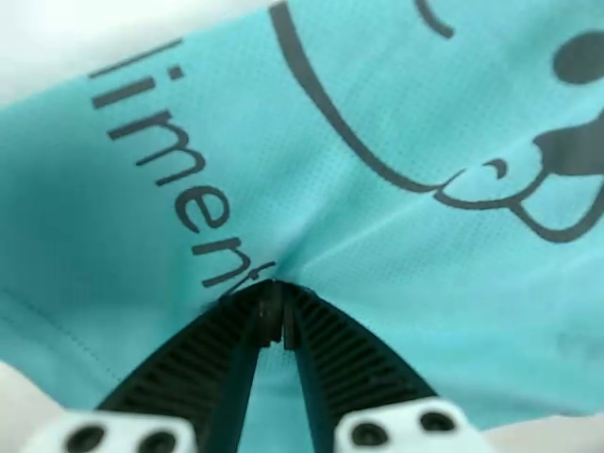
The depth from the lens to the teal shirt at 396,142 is 10.8 centimetres.
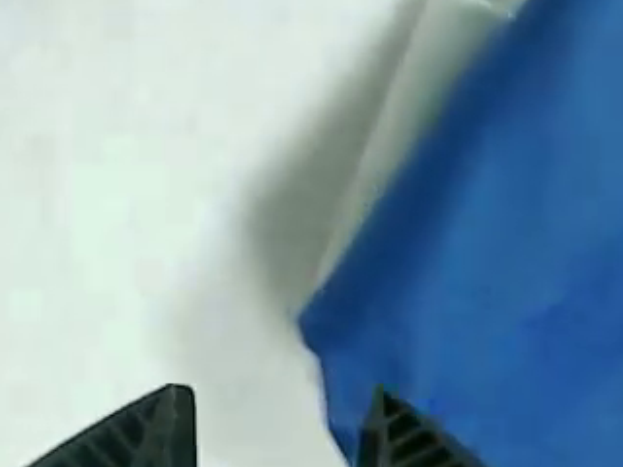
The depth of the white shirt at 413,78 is 23.5 centimetres.
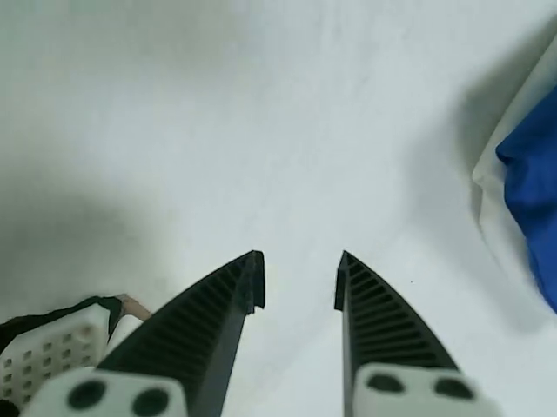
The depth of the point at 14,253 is 20.1 centimetres.
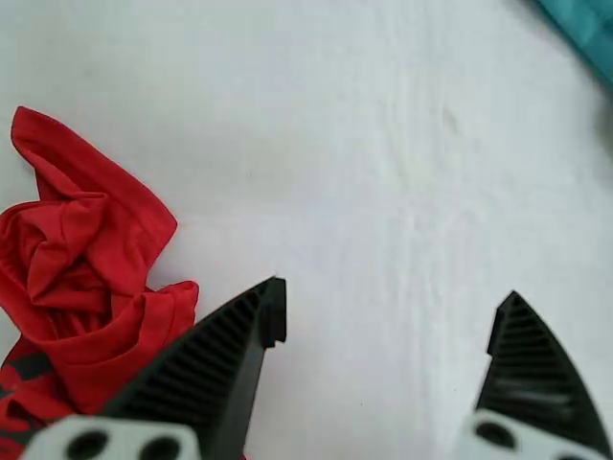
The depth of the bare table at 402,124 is 21.0 centimetres.
